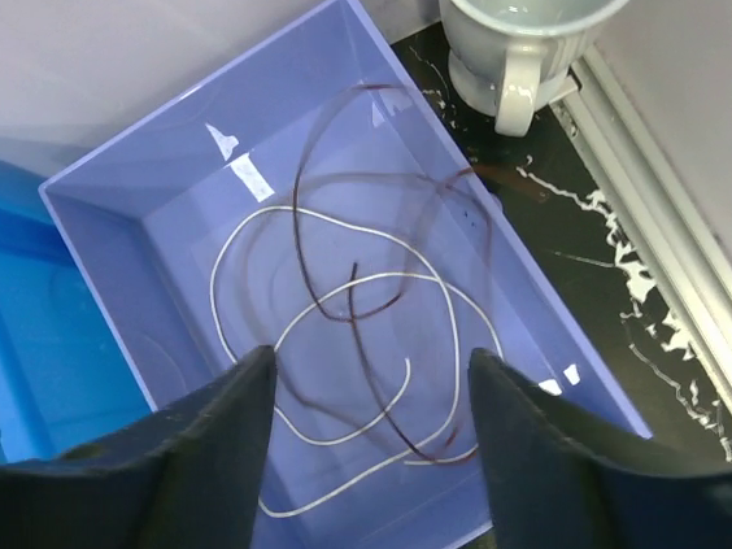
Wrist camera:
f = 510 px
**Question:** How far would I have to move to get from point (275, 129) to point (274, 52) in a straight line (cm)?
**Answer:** approximately 5.6 centimetres

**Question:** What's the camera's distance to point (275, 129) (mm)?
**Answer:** approximately 287 millimetres

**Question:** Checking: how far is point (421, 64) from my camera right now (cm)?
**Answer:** approximately 29.3 centimetres

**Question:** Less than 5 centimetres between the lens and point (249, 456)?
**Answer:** no

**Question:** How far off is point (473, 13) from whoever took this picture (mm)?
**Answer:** approximately 192 millimetres

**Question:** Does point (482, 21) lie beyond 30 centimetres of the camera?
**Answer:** no

